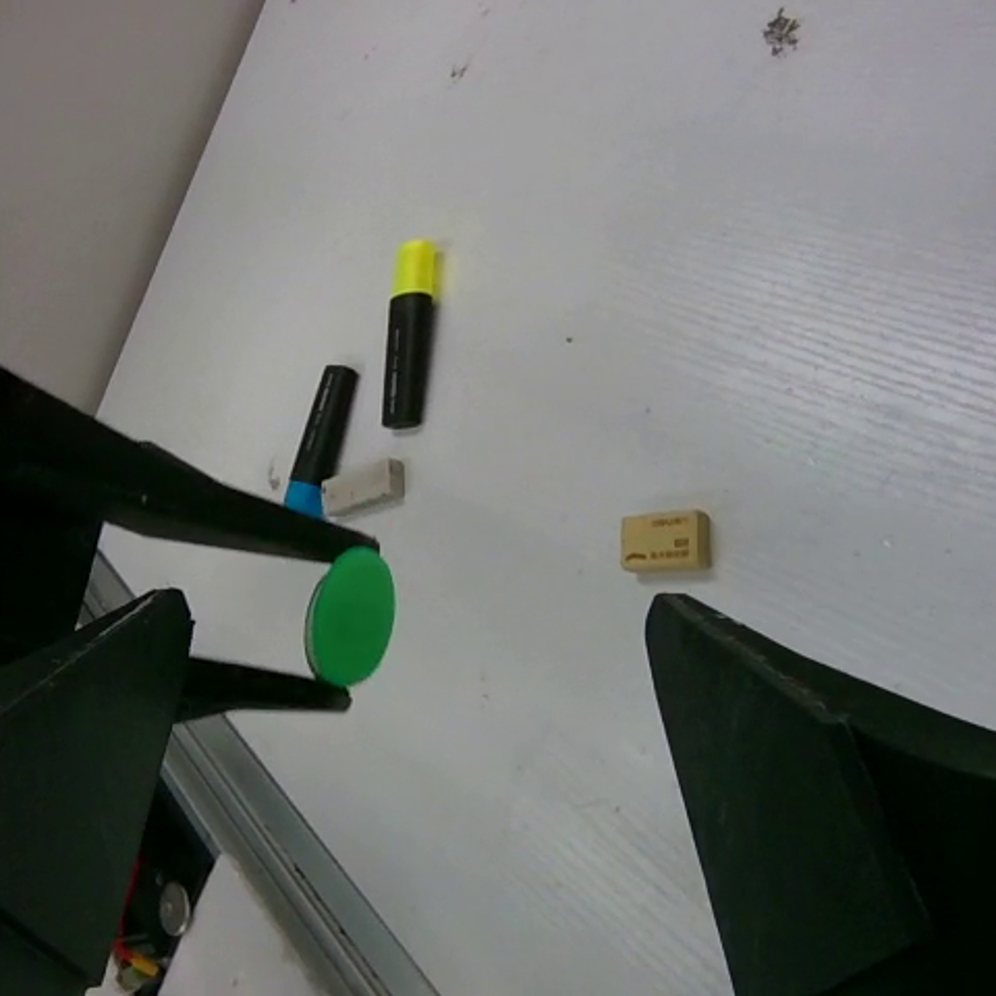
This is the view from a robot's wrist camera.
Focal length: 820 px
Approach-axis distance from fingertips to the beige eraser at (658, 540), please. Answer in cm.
In the pointing direction, the distance still to close between the jaws and the beige eraser at (658, 540) is 11.4 centimetres.
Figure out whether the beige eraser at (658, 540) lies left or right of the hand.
To grasp the beige eraser at (658, 540), the jaws have to slide right.
